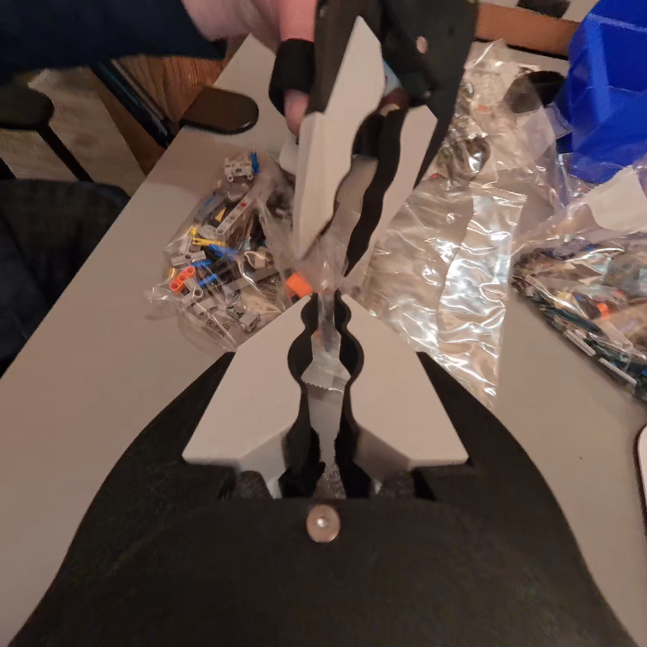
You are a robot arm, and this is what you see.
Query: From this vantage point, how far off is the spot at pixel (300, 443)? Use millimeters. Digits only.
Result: 73
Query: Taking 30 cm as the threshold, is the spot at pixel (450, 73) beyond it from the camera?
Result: nope
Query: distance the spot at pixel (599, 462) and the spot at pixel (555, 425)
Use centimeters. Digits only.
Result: 3.1
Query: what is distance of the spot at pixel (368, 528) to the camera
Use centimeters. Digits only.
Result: 4.9
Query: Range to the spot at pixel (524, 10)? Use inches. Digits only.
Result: 13.8
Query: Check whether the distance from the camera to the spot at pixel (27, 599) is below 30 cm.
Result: yep
